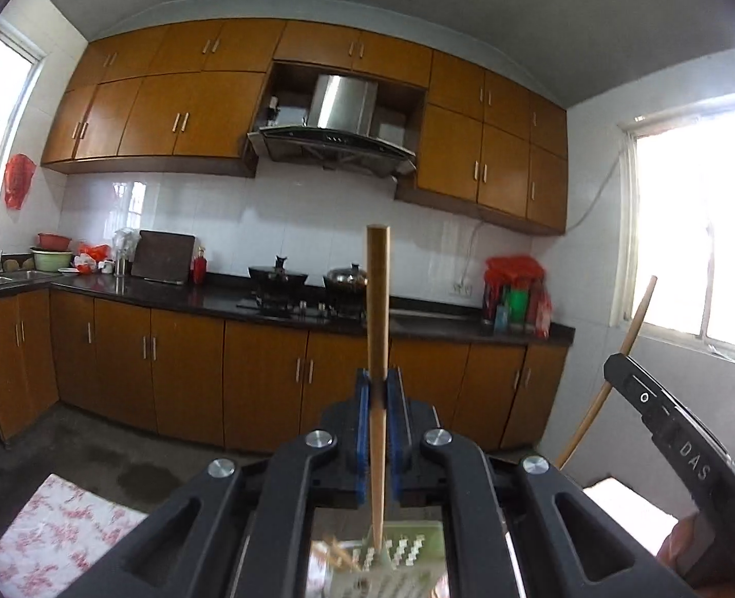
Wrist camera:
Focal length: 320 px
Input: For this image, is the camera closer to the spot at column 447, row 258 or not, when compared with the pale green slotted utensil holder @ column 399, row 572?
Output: no
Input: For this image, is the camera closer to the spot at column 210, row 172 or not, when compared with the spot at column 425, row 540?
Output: no
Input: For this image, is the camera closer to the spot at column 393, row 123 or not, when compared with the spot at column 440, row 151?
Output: no
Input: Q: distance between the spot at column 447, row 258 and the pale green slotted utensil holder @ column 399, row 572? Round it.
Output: Somewhere around 2.0 meters.
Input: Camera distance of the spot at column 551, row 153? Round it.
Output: 1.7 meters from the camera.
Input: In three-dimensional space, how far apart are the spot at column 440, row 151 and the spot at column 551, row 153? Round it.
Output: Looks like 0.9 meters.
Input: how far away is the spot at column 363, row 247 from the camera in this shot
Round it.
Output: The spot at column 363, row 247 sits about 1.9 meters away.
